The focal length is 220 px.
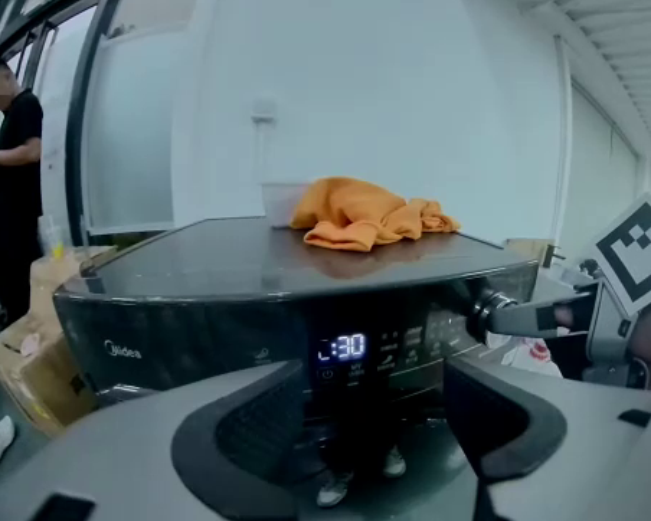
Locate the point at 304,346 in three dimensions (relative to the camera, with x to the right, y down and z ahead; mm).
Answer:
(-18, 67, 169)

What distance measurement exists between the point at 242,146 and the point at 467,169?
3.417ft

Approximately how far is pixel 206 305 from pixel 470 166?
47.37 inches

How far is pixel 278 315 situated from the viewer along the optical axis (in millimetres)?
161

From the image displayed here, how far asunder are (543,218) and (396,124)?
4.208ft

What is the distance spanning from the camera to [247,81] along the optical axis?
0.722 meters

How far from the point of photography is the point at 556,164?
3.029ft

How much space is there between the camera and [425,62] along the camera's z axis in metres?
0.713

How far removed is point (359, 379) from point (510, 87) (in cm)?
159.1

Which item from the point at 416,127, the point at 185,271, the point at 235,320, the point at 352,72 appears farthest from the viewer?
the point at 416,127

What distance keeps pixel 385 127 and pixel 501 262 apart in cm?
83.8

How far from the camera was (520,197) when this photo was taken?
96.9 cm

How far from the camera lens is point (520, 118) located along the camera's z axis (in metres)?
0.810

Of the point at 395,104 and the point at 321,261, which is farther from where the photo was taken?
the point at 395,104

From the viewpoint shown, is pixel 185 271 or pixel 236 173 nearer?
pixel 185 271

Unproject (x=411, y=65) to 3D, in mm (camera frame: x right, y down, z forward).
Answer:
(336, -883, 719)

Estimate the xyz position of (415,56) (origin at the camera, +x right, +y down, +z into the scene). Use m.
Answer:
(0.356, -0.935, 0.704)

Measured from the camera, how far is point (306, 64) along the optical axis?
0.713 m

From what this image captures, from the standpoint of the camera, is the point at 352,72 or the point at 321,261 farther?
the point at 352,72

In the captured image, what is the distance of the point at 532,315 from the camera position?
0.417 feet

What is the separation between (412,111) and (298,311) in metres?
1.020

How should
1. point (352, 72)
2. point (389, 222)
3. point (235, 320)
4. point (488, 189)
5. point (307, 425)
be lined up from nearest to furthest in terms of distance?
1. point (235, 320)
2. point (307, 425)
3. point (389, 222)
4. point (352, 72)
5. point (488, 189)

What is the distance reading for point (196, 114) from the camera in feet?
2.443
